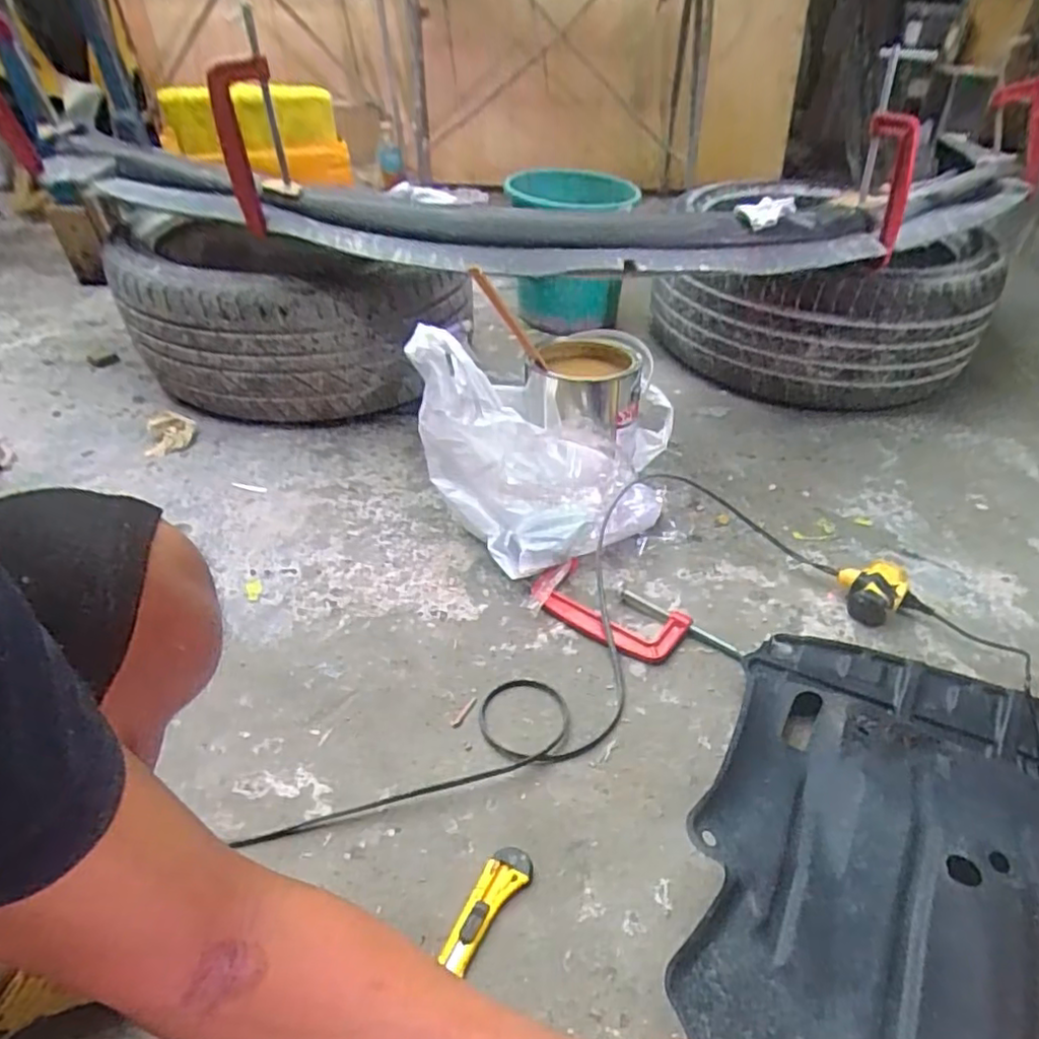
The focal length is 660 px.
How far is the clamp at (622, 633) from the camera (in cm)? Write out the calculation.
Edge pixels: (547, 570), (740, 664)
Real span ≈ 27.3 cm
Span in the image = √((740 - 547)² + (664 - 570)²) = 215 px
Distance = focal length · real span / span in the image = 660 · 27.3 / 215 = 83.8 cm
